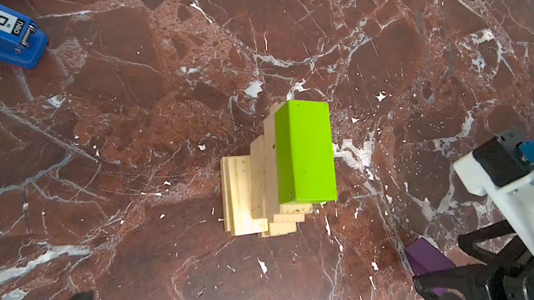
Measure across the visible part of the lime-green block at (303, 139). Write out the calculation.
True size ≈ 6.1 cm
Edge pixels: (301, 100), (308, 202)
Size in the image = √((308 − 301)² + (202 − 100)²) = 102 px
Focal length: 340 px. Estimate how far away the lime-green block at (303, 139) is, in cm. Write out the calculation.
Distance from the camera = focal length × true size / size in the image = 340 × 6.1 / 102 = 20.3 cm
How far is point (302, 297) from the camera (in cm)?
30.3
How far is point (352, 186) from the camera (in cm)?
35.2
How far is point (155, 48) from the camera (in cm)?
31.8
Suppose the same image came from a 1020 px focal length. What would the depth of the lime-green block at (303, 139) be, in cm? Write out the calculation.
Distance from the camera = focal length × true size / size in the image = 1020 × 6.1 / 102 = 61.0 cm
